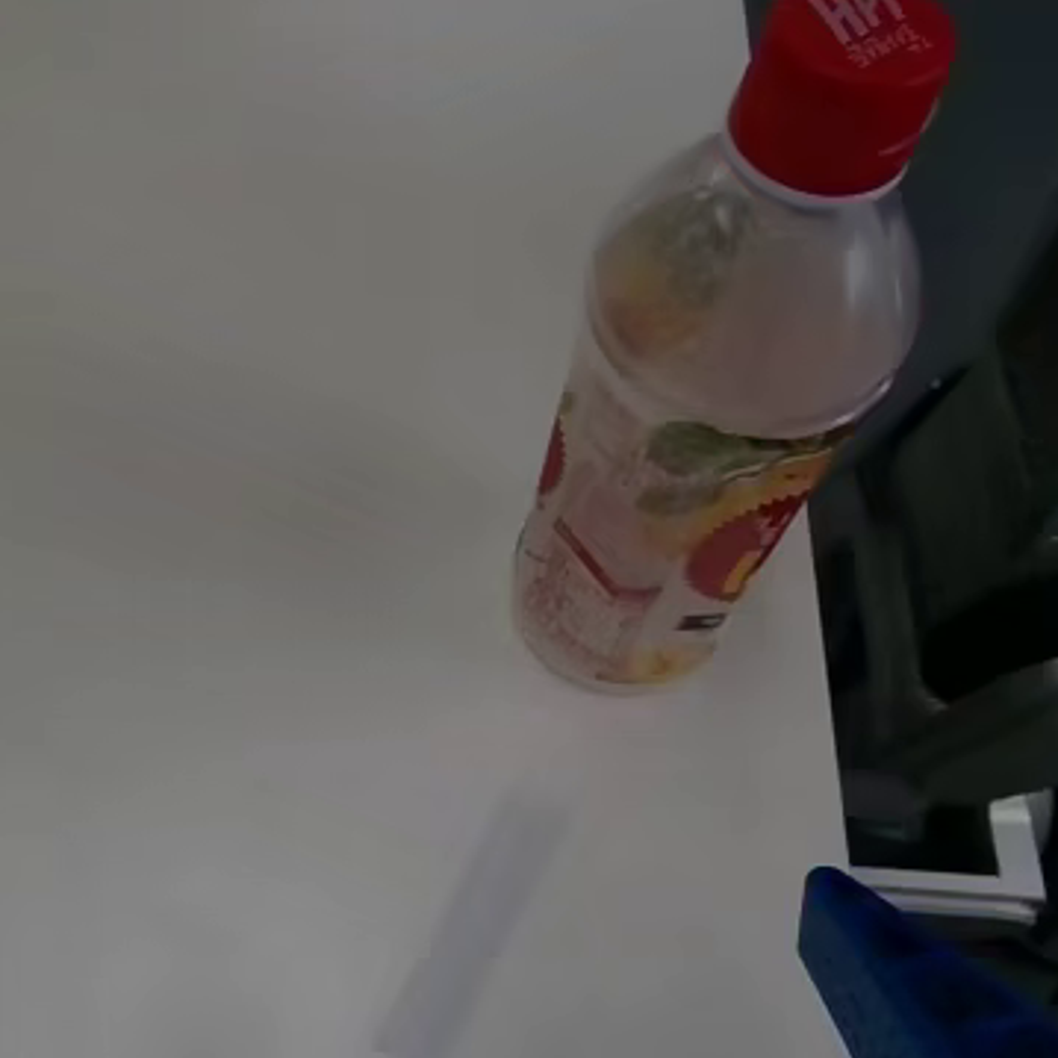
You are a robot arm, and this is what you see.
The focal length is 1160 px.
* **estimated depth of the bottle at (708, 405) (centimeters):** 22.7
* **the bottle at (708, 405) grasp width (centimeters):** 6.4
